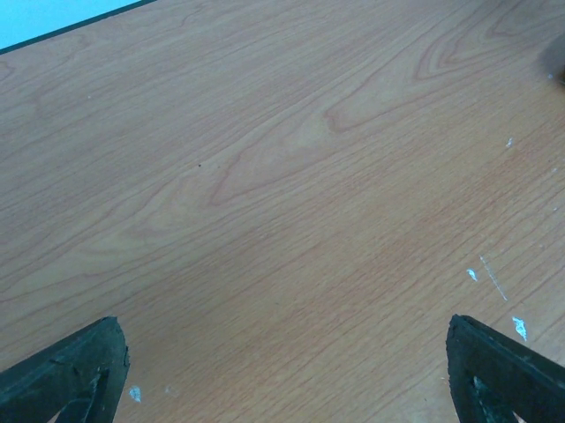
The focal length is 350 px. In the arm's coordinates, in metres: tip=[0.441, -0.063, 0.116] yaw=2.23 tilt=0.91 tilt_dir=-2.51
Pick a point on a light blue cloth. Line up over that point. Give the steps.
Light blue cloth: at (26, 19)
Spot straight below the gripper: (277, 363)
Offset right in the picture: about -0.219 m
Offset up in the picture: about 0.272 m
Picture right, in the arm's axes = (cos(yaw), sin(yaw)) = (cos(2.23), sin(2.23)) = (-0.612, 0.790)
Picture up, in the arm's axes = (-sin(yaw), cos(yaw)) = (-0.790, -0.612)
Move = offset right * picture right + offset up * picture up = -0.219 * (-0.612, 0.790) + 0.272 * (-0.790, -0.612) = (-0.081, -0.339) m
Goal = tip + move = (0.441, -0.063) + (-0.081, -0.339) = (0.360, -0.402) m
Length of the move = sqrt((-0.081)^2 + (-0.339)^2) = 0.349 m
Lined up already (within 0.02 m)? 0.349 >= 0.02, so no
